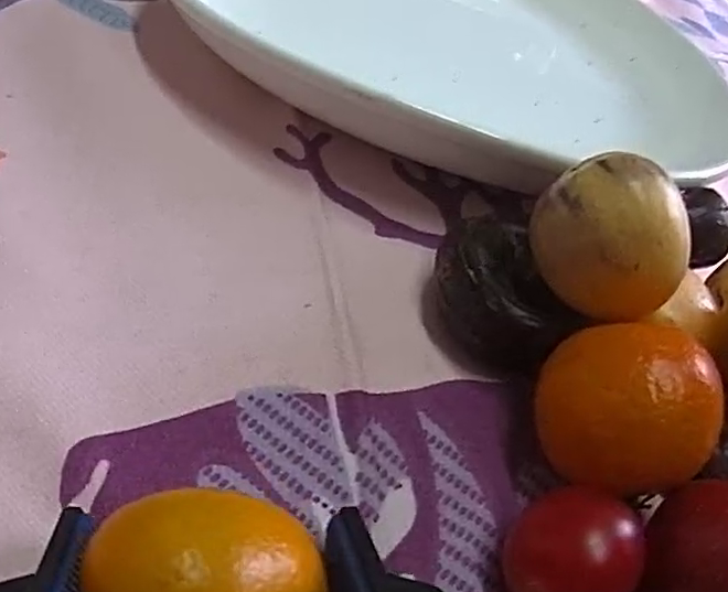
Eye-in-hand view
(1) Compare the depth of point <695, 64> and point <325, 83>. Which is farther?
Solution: Looks like point <695, 64>.
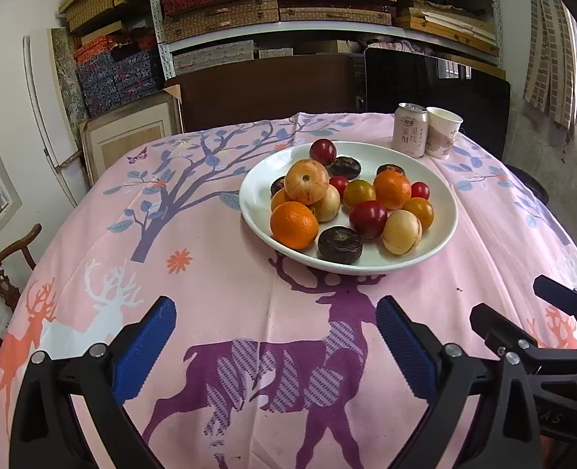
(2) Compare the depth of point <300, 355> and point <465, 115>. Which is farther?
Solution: Looks like point <465, 115>.
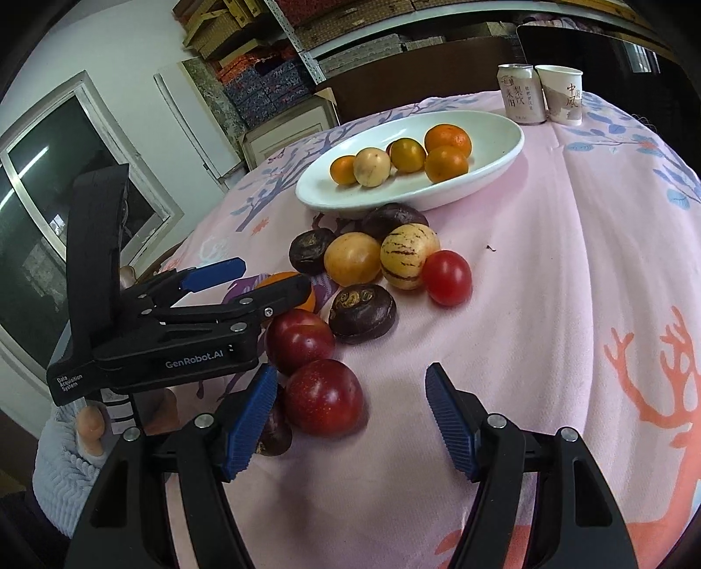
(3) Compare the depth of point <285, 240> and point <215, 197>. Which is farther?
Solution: Looks like point <215, 197>.
